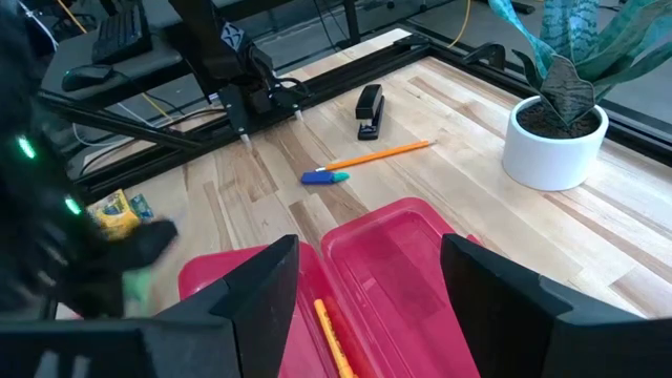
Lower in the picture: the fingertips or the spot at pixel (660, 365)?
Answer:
The spot at pixel (660, 365).
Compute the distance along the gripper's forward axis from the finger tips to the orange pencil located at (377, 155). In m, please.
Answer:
0.390 m.
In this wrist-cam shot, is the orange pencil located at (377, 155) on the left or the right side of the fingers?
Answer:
Right.
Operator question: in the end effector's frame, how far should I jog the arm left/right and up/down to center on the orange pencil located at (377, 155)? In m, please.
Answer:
Right 0.039 m, down 0.074 m.
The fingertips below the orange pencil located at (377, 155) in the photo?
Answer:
Yes.
